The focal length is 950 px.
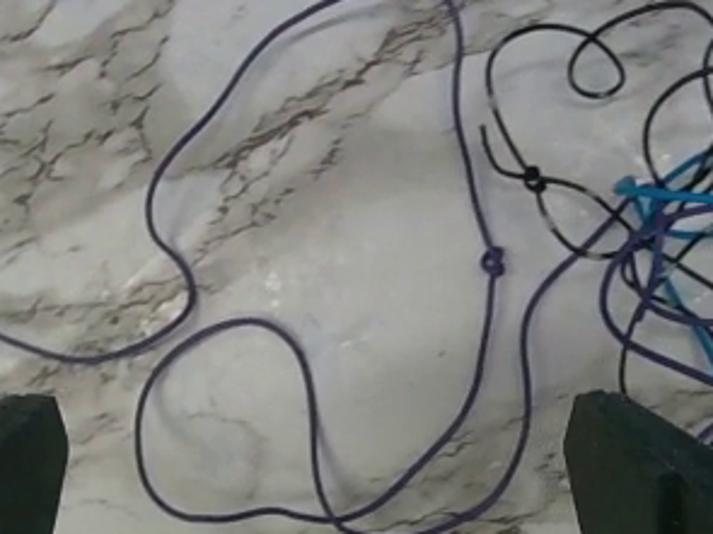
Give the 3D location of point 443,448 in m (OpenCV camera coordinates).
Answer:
(0.023, 0.047, 0.246)

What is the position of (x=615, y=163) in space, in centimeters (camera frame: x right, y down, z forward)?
(6.5, -2.6, 23.8)

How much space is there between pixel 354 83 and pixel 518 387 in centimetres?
9.0

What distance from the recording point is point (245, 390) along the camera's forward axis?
0.846 feet

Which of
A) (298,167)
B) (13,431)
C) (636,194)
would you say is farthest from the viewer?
(298,167)

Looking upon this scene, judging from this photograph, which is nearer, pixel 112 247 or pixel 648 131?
pixel 648 131

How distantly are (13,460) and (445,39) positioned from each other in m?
0.163

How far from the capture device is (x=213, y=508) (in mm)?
259

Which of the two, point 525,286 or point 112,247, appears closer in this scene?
point 525,286

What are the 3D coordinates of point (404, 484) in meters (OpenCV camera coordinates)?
(0.013, 0.057, 0.248)

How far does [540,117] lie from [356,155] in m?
0.048

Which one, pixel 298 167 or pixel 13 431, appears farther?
pixel 298 167

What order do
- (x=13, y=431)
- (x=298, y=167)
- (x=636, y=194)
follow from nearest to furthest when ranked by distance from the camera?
(x=13, y=431), (x=636, y=194), (x=298, y=167)

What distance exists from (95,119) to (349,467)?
0.120 m

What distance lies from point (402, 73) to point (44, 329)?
12.4 centimetres

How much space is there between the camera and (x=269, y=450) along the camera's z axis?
0.256 metres

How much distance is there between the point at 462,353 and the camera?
0.246 m

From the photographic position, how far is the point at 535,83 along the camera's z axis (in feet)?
0.796

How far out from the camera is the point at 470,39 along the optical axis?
0.808 ft

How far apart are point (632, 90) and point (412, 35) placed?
5.8 cm

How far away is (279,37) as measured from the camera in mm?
257

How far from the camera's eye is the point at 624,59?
238 mm

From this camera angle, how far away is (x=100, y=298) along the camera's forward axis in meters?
0.267
